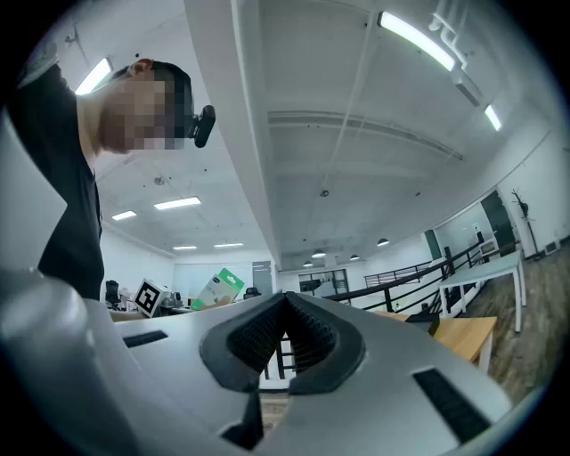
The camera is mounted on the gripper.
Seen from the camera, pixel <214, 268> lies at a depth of 6.07 meters.
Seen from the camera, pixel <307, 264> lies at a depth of 7.76 meters.
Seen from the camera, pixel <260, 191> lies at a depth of 1.48 meters.
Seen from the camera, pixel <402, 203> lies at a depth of 4.40 meters.
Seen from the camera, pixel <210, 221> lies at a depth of 4.81 meters.
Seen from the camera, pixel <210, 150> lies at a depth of 2.33 meters.
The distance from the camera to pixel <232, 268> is 6.10 meters.
